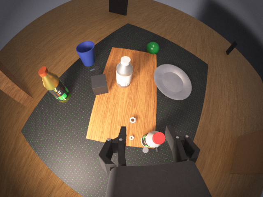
How far away does the cube @ <99, 84> sit from the point where this was shot? No need to be exact. Answer in a sentence. The z-distance from the camera to the cube @ <99, 84> is 36 cm.
How far from the camera would you say the coin @ <145, 150> is? No need to be exact. Answer in a sentence. In this image, the depth of the coin @ <145, 150> is roughly 33 cm.
Now determine: the key @ <96, 68> or the nut @ <133, 118>, which is farther from the camera? Answer in a sentence. Of the key @ <96, 68> and the nut @ <133, 118>, the one sitting further away is the key.
Does the bottle @ <153, 139> fall at a range of less than 14 cm from the camera? Write 1 for yes and 0 for no. 0
What's the z-distance of the plate @ <172, 81> from the camera? No need to be exact. Answer in a sentence. From where the picture was taken, the plate @ <172, 81> is about 46 cm away.
what depth is pixel <32, 70> at
No need to be exact. Answer in a sentence. From the viewpoint of this photo, pixel <32, 70> is 112 cm away.
Give me the range from the camera to pixel <29, 48>. No need to be exact. Answer in a sentence. The z-distance from the camera to pixel <29, 48> is 132 cm.
